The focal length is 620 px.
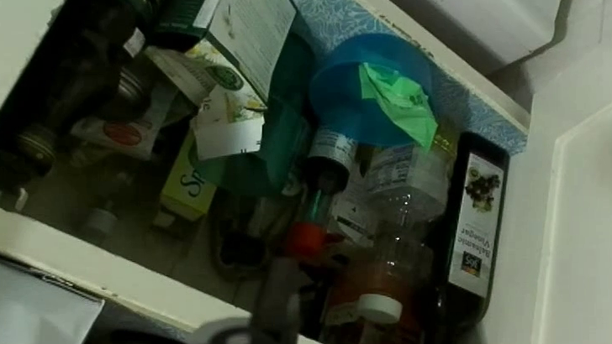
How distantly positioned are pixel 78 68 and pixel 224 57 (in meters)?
0.094

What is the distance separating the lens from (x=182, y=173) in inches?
20.92

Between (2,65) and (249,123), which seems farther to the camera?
(249,123)

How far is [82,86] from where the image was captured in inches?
15.13

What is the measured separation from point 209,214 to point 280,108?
0.130 meters

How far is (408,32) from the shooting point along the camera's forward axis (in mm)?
516

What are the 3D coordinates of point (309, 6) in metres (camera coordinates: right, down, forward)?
(0.004, -0.133, 0.509)

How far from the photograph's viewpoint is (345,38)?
0.527 m

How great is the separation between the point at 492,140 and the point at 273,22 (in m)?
0.245

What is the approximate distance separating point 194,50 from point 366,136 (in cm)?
20.1

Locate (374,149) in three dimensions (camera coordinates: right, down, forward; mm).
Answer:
(66, -21, 593)

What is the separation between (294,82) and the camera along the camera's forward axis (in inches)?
20.64

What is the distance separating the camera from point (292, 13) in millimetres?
511

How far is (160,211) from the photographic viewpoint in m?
0.570

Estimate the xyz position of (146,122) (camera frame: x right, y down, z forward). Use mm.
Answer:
(-127, -39, 509)

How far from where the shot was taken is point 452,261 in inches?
20.62

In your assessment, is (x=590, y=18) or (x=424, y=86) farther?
(x=590, y=18)

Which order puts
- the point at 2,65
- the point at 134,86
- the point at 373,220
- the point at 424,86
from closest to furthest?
the point at 2,65 < the point at 134,86 < the point at 424,86 < the point at 373,220

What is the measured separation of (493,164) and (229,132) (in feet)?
0.875

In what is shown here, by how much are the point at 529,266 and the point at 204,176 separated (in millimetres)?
280

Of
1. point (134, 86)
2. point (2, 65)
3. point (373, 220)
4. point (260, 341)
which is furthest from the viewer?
point (373, 220)

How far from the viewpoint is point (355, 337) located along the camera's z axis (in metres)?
0.524
